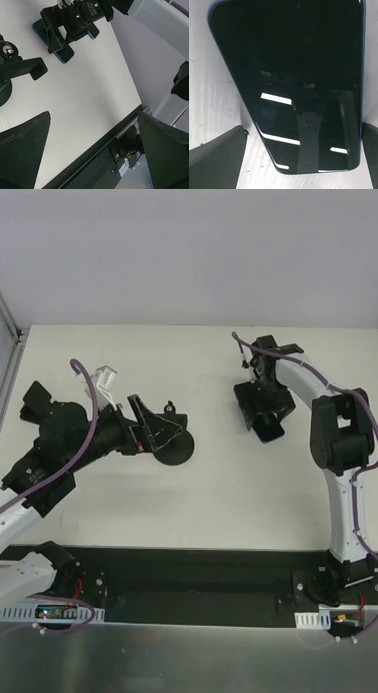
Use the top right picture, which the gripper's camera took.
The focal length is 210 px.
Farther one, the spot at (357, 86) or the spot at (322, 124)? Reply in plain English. Looks like the spot at (322, 124).
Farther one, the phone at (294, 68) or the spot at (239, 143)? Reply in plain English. Looks like the spot at (239, 143).
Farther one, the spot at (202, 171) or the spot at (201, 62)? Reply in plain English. Looks like the spot at (201, 62).
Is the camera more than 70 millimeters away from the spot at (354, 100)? yes
